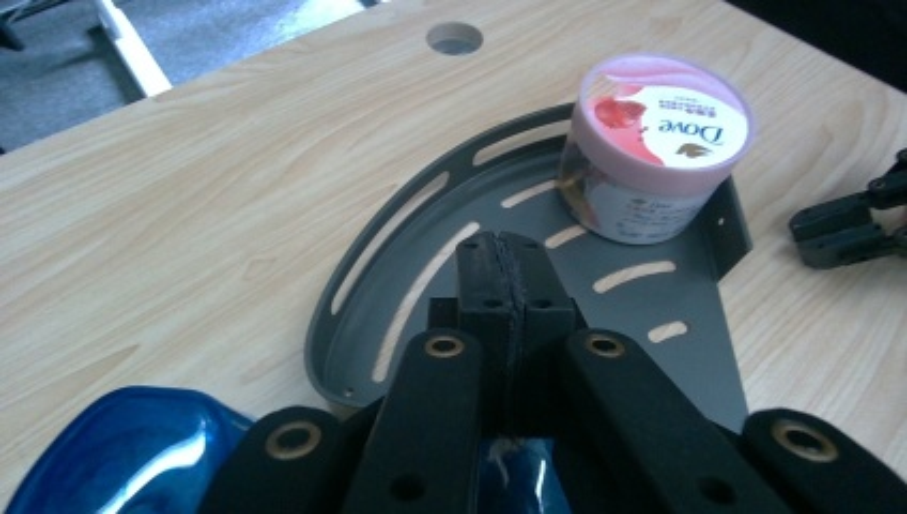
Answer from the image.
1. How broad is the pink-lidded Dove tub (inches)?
3.4
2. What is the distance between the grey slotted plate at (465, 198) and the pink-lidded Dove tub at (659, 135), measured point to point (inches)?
4.8
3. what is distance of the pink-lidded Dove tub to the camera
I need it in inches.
9.6
